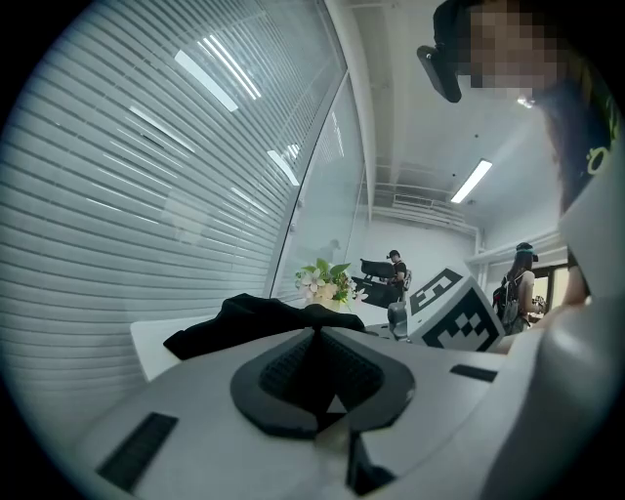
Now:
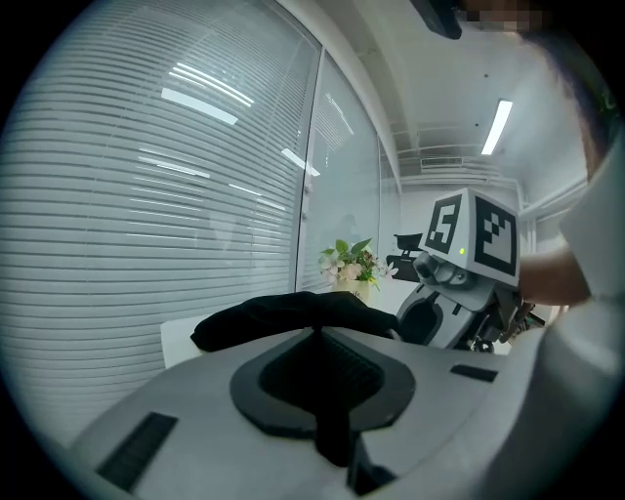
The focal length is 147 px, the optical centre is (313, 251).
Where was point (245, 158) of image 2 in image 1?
[251, 155]
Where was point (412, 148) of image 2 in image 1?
[390, 183]
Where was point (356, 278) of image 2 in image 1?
[332, 298]
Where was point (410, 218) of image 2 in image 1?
[373, 245]
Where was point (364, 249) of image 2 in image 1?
[343, 272]
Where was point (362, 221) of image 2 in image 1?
[335, 241]
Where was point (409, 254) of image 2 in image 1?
[371, 278]
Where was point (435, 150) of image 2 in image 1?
[409, 189]
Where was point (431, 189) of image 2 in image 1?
[397, 223]
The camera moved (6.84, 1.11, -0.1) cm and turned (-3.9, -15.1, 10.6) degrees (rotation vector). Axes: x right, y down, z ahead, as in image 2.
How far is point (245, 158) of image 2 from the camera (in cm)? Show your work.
In image 1: (251, 155)
Lens distortion: too large to triangulate
Depth by eye: about 34.1 cm
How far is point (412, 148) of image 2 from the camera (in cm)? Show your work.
In image 1: (390, 183)
Lens distortion: too large to triangulate
Depth by eye: about 241.6 cm
